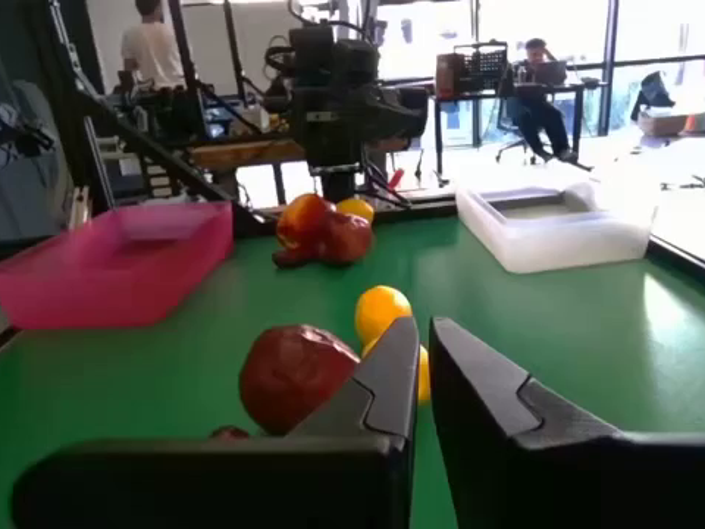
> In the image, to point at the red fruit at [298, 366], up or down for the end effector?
That's a move down.
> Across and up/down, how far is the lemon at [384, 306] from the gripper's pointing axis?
The gripper should go 0.016 meters to the left and 0.114 meters down.
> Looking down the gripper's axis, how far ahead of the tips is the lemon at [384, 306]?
0.261 meters along the approach axis.
